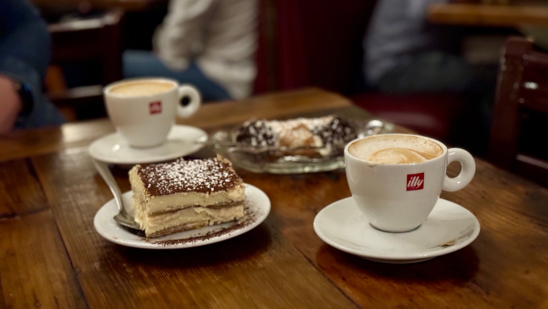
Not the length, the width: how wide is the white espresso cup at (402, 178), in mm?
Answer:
Approximately 113 mm.
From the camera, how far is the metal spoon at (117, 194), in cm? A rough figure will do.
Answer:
Estimated at 83 cm.
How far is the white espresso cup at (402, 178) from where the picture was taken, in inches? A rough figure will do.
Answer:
It's about 28 in away.
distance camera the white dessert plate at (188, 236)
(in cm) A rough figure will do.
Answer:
I'd say 75 cm.
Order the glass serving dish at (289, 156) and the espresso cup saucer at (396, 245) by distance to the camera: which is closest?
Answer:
Looks like the espresso cup saucer.
